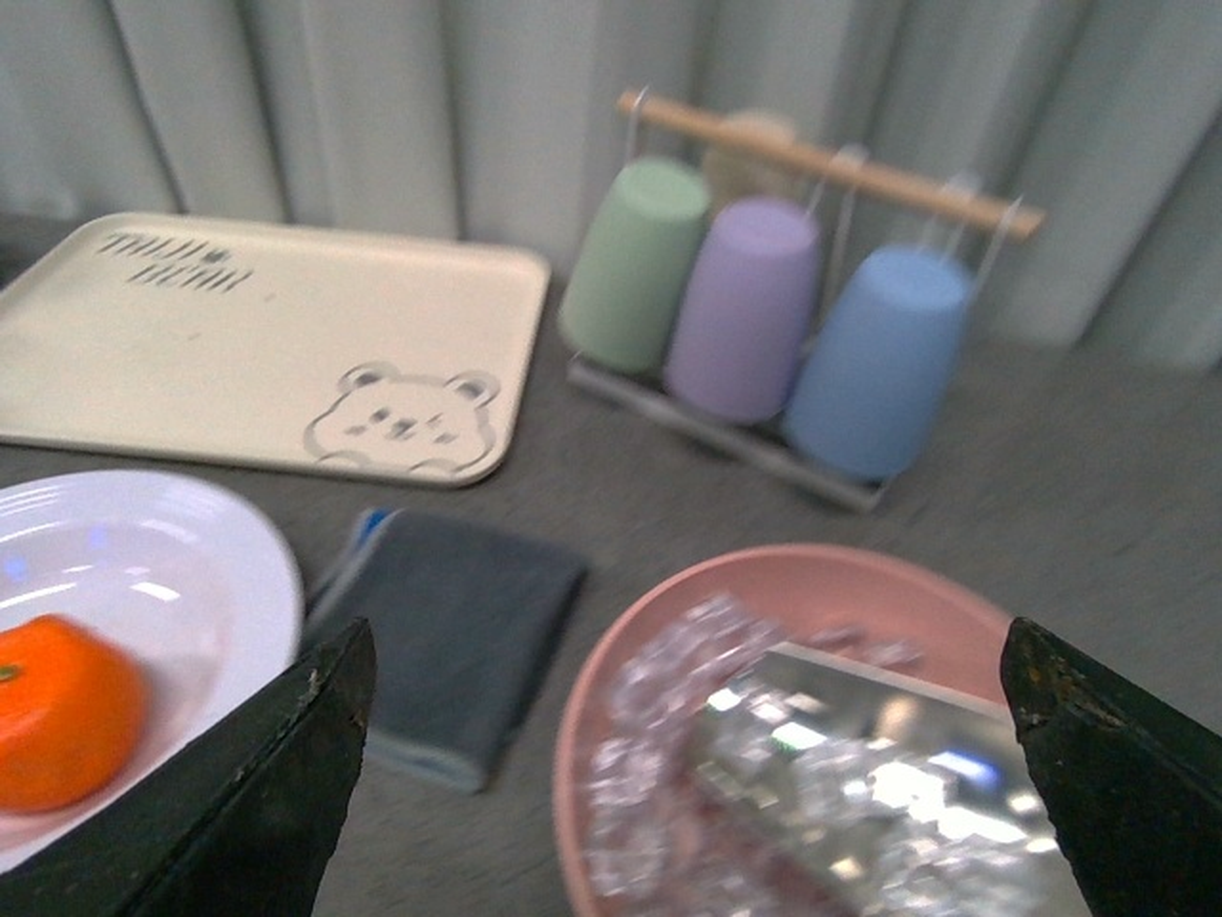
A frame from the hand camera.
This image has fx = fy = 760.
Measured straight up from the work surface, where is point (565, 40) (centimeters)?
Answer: around 18.6cm
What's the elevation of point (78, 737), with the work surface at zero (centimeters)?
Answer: around 4.2cm
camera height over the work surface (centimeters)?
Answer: around 33.6cm
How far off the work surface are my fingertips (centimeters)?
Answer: around 25.1cm
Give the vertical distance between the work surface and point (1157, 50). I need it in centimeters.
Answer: around 21.8cm
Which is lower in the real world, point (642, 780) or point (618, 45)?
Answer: point (642, 780)
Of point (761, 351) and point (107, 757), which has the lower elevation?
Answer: point (107, 757)
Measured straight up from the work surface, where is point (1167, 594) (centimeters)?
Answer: around 0.0cm
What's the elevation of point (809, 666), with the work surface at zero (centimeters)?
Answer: around 8.9cm
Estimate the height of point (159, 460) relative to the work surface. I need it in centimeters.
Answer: around 0.0cm
